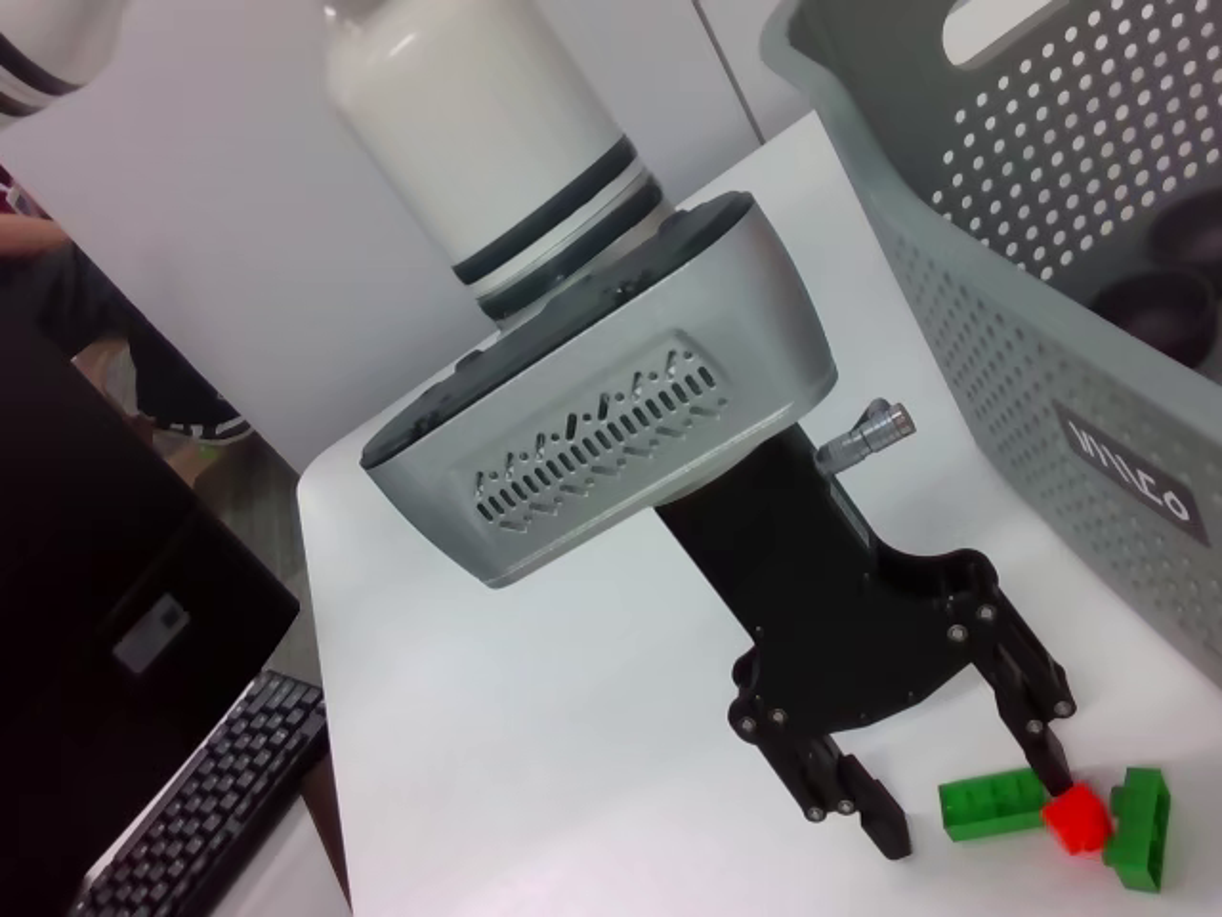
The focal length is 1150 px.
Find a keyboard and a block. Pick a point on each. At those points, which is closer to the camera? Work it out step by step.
Keyboard: at (201, 810), depth ≈ 85.1 cm
Block: at (1072, 818), depth ≈ 33.7 cm
Depths: 33.7 < 85.1
Closer: block
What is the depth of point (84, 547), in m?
0.709
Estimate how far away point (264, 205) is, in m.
0.710
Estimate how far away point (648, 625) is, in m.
0.497
